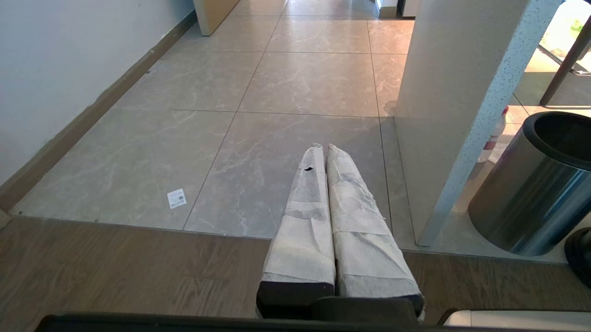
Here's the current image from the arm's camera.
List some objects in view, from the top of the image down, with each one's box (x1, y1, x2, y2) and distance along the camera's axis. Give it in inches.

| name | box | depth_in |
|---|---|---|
| plastic bottle | [469, 106, 508, 179] | 38.4 |
| metal trash can | [468, 112, 591, 256] | 26.3 |
| white paper label | [167, 189, 187, 209] | 38.3 |

